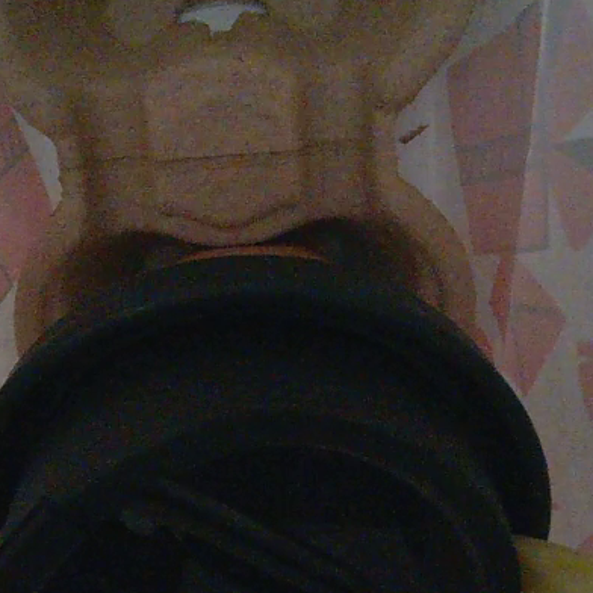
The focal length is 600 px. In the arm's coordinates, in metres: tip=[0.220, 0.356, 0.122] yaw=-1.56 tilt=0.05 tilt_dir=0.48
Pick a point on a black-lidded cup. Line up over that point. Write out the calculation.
Black-lidded cup: at (251, 486)
Spot straight below the gripper: (256, 562)
Offset right in the picture ≈ -0.001 m
Offset up in the picture ≈ 0.027 m
Picture right, in the arm's axes = (cos(yaw), sin(yaw)) = (cos(-1.56), sin(-1.56)) = (0.011, -1.000)
Picture up, in the arm's axes = (-sin(yaw), cos(yaw)) = (1.000, 0.011)
Move = offset right × picture right + offset up × picture up = -0.001 × (0.011, -1.000) + 0.027 × (1.000, 0.011) = (0.027, 0.001) m
Goal = tip + move = (0.220, 0.356) + (0.027, 0.001) = (0.247, 0.357) m
Distance to move = √(0.027² + 0.001²) = 0.027 m
Lined up already (within 0.02 m)? 0.027 ≥ 0.02, so no
